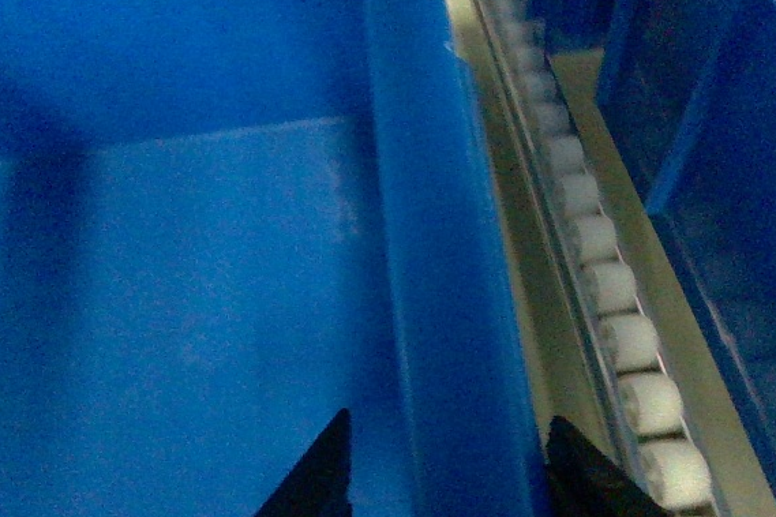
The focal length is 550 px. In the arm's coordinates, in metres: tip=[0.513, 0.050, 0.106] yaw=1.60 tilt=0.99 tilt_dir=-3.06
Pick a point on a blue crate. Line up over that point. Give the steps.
Blue crate: pixel (222, 236)
Going straight down, the gripper lands at: (437, 419)
Error right in the image ~ -0.100 m
Error up in the image ~ 0.116 m
Image right, in the arm's axes = (cos(yaw), sin(yaw)) = (cos(1.60), sin(1.60)) = (-0.029, 1.000)
Image up, in the arm's axes = (-sin(yaw), cos(yaw)) = (-1.000, -0.029)
Move = error right * image right + error up * image up = -0.100 * (-0.029, 1.000) + 0.116 * (-1.000, -0.029) = (-0.113, -0.103) m
Target = tip + move = (0.513, 0.050) + (-0.113, -0.103) = (0.400, -0.053) m
Distance to move = sqrt((-0.113)**2 + (-0.103)**2) = 0.153 m
Lined up to begin with (within 0.02 m)? 0.153 >= 0.02, so no
